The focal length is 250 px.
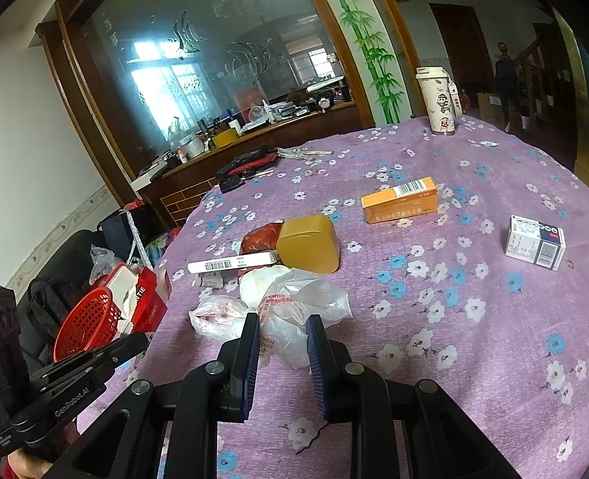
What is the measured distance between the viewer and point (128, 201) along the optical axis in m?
1.326

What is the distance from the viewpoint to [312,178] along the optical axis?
52.0 cm

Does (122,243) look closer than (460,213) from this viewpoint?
No

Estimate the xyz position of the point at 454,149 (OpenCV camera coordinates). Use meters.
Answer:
(0.347, -0.200, 0.426)

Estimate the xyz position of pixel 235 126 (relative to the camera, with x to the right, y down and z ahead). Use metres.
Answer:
(-0.247, -0.494, 0.972)

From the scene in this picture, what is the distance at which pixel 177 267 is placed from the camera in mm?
419

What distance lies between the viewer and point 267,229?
320mm

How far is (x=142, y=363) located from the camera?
9.91 inches

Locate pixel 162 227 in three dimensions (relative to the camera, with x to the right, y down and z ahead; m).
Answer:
(-0.777, -0.081, 1.305)

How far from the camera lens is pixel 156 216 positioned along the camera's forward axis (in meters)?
1.277

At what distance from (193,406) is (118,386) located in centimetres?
31.1

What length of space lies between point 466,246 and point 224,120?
1058mm

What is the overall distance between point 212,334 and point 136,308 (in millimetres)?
96

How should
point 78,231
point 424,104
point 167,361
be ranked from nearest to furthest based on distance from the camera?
point 167,361 → point 424,104 → point 78,231

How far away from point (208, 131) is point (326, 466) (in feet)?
4.027

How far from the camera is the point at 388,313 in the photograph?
0.211 m

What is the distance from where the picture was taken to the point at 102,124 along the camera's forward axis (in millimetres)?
945

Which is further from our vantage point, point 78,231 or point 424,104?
point 78,231

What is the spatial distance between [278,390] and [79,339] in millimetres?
511

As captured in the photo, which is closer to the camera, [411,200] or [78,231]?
[411,200]

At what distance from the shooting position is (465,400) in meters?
0.117

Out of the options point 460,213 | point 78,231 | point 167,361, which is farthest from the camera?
point 78,231

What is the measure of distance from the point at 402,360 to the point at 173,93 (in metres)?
1.367
